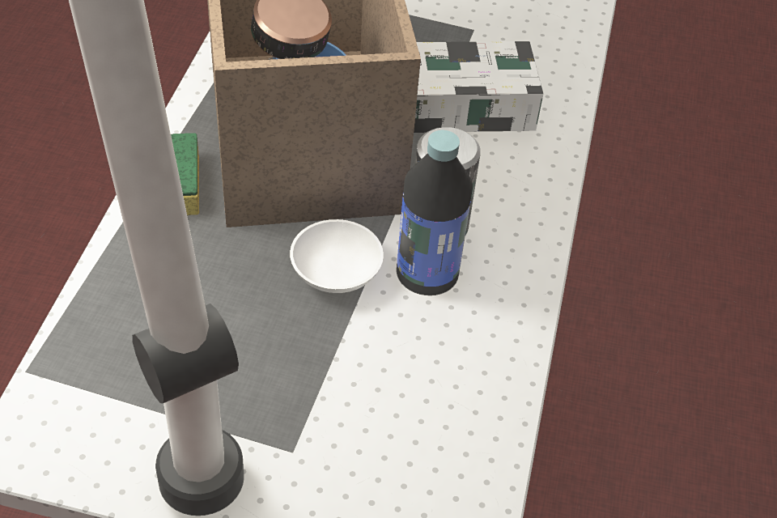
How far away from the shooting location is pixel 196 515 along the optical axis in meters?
1.02

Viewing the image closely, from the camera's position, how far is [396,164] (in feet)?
4.01

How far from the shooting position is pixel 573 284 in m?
2.20

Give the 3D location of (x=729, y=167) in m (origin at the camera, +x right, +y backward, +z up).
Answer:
(0.729, -2.441, 0.196)

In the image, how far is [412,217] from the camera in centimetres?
113.1

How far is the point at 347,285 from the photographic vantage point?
1.20 metres

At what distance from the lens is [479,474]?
3.496 feet

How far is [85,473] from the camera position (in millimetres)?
1043

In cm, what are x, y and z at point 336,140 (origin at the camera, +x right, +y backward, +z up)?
(-5.4, -118.1, 12.3)

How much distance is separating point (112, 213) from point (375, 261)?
0.985ft

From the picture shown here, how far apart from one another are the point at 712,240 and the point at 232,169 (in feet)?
4.50

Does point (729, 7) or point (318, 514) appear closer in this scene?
point (318, 514)

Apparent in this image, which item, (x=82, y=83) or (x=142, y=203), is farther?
(x=82, y=83)

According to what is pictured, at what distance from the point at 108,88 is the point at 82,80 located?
187.0cm

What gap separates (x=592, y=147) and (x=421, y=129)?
1.16 meters

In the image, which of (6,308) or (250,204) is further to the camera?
(6,308)

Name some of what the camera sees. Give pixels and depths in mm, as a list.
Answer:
- can (290,27): 1216 mm
- bowl (336,256): 1229 mm

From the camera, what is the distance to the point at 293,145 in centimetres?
117.7
